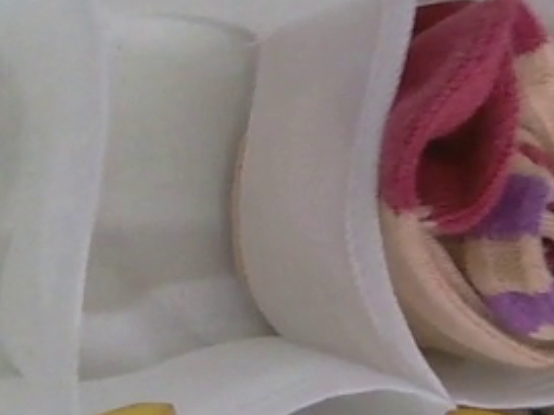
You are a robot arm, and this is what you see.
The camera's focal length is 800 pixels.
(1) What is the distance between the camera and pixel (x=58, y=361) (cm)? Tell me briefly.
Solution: Roughly 19.1 centimetres from the viewpoint.
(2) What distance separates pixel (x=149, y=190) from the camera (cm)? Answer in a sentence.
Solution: Its depth is about 21.0 centimetres.
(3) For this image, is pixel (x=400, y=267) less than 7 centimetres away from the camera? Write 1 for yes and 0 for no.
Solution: 0
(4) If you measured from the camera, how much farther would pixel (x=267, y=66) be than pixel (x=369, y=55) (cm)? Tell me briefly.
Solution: Roughly 6.5 centimetres.
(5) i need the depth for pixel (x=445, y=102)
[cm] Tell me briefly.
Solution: Looks like 12.7 centimetres.
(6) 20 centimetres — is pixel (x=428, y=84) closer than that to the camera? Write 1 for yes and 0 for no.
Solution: 1
